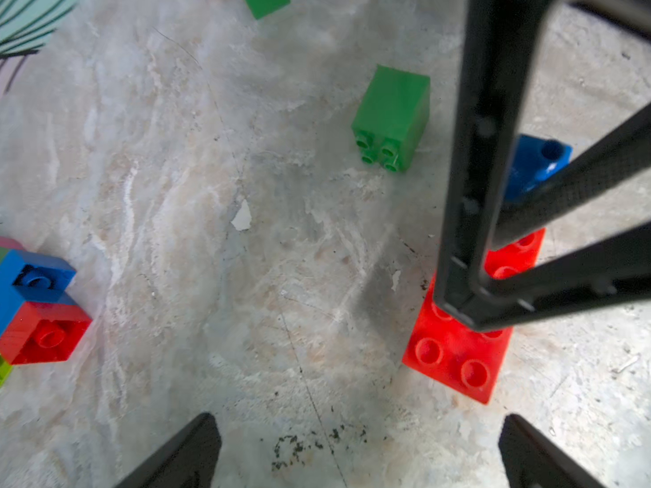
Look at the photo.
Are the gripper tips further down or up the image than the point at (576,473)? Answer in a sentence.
The gripper tips are further up in the image.
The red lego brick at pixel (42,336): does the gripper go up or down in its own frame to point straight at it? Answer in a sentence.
For pointing at the red lego brick at pixel (42,336), the required vertical shift in the end effector's frame is down.
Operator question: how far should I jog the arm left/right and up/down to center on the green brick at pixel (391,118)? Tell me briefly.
Just 1.9 centimetres to the right and 7.6 centimetres up.
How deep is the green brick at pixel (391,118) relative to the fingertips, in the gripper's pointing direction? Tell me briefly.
Looks like 11.6 centimetres.
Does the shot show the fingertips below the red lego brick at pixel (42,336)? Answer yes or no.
Yes.
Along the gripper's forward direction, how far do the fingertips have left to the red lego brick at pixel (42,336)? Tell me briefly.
8.7 centimetres more.
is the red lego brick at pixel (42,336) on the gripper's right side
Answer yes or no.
no
